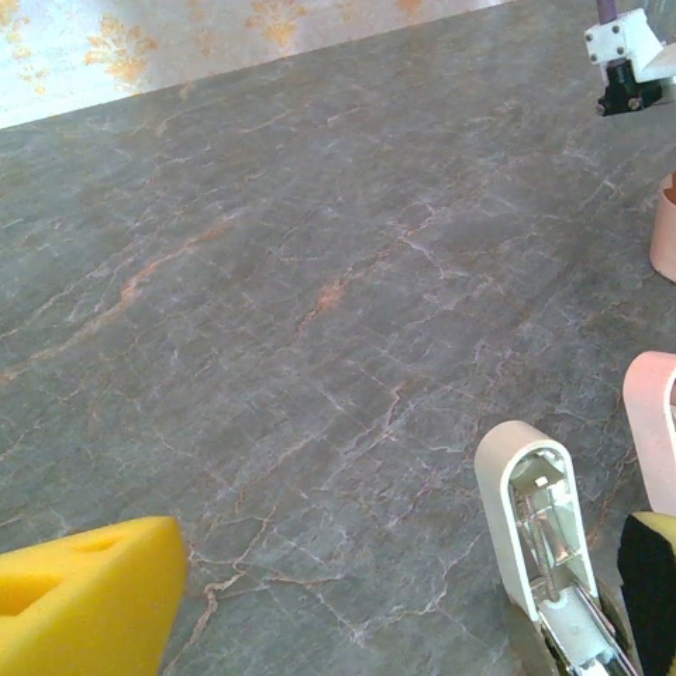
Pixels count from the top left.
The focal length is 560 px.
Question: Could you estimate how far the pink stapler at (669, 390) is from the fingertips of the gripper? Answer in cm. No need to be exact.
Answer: Around 10 cm to the pink stapler at (669, 390).

